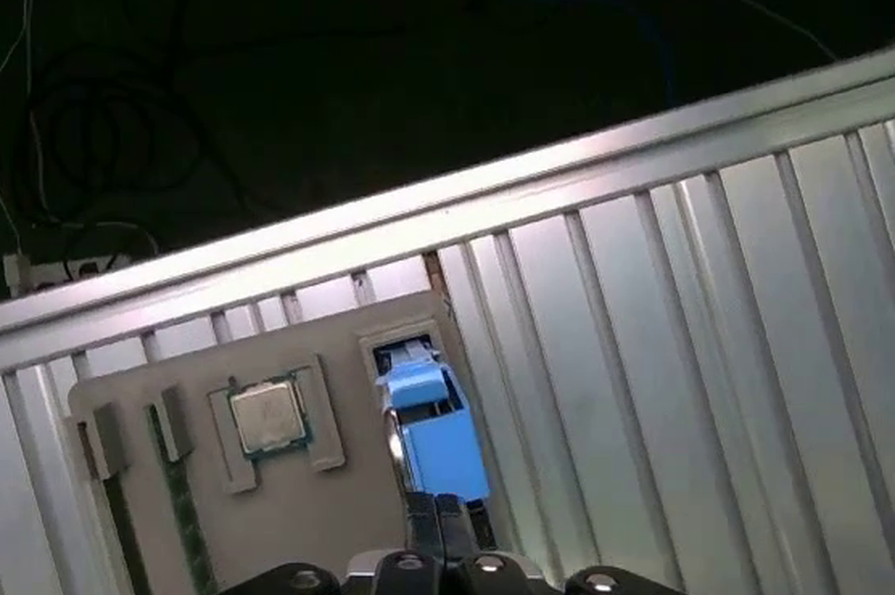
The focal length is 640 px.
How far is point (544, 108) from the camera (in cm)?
119.3
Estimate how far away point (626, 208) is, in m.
0.345
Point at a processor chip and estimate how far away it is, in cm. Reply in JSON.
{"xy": [268, 410], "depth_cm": 32.5}
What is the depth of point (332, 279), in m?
0.346
